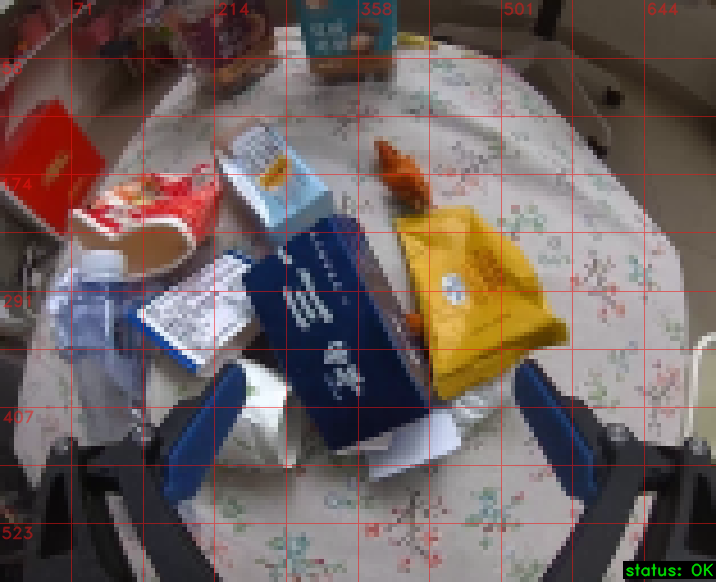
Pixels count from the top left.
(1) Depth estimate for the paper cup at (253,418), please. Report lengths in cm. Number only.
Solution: 14.5
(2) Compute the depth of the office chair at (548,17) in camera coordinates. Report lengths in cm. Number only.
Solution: 45.3
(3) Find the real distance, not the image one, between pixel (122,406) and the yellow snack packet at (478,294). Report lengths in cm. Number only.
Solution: 21.9
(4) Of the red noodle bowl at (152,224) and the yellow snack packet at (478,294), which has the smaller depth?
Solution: red noodle bowl
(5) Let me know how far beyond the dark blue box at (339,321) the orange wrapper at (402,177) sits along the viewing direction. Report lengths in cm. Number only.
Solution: 7.4
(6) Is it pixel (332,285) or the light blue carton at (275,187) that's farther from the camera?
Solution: light blue carton at (275,187)
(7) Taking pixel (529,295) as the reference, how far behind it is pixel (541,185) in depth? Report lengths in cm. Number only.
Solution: 7.6
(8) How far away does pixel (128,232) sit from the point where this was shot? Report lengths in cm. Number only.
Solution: 16.0
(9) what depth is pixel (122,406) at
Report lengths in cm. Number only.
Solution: 14.5
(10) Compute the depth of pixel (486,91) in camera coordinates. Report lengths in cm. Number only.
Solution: 28.4
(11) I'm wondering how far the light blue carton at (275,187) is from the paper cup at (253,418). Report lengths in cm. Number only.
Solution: 15.7
